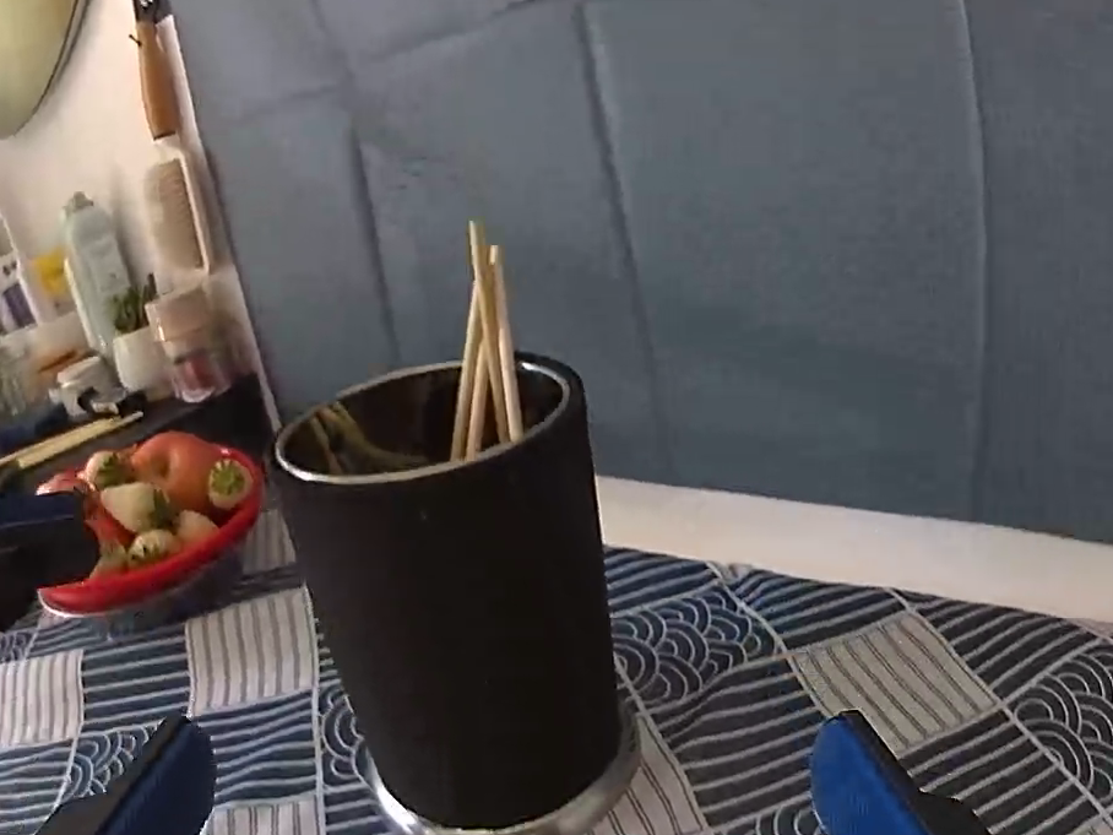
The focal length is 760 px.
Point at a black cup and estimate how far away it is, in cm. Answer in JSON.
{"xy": [454, 584], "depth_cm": 21.8}
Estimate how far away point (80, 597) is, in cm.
38.8
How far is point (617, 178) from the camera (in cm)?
39.8
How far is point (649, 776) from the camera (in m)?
0.292
